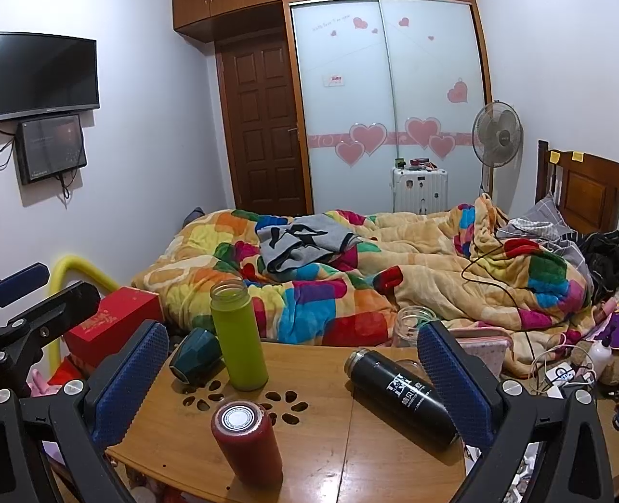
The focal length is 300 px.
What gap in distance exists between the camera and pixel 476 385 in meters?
0.082

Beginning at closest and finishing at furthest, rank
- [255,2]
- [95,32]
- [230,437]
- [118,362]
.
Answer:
1. [118,362]
2. [230,437]
3. [95,32]
4. [255,2]

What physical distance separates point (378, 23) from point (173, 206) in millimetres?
2164

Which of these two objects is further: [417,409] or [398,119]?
[398,119]

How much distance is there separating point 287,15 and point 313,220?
5.887 ft

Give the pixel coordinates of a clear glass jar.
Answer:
(415, 325)

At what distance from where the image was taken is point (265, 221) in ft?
4.288

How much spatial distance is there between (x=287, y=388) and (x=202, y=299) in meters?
0.412

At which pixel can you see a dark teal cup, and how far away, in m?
(194, 354), 0.451 m

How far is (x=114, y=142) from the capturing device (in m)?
1.438

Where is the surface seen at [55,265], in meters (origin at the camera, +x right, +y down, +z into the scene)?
(-1.226, 0.081, 1.055)

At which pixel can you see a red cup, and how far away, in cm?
(247, 442), 23.2 cm

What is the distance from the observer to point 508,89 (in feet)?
4.912

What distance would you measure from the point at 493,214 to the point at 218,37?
9.533 ft

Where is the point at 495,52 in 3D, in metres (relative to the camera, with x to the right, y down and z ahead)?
(1.411, -1.430, 1.499)

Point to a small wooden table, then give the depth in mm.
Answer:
[369,474], 290 mm

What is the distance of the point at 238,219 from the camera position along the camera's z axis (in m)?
1.304

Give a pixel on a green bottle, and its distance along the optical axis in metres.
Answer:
(239, 336), 0.400 metres

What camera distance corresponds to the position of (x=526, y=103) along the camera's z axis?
4.352ft

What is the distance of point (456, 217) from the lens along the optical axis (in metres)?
1.073

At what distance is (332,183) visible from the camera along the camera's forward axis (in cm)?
234.0

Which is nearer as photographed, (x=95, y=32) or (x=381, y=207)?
(x=95, y=32)

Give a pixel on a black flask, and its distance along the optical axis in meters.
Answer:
(402, 395), 0.350 meters
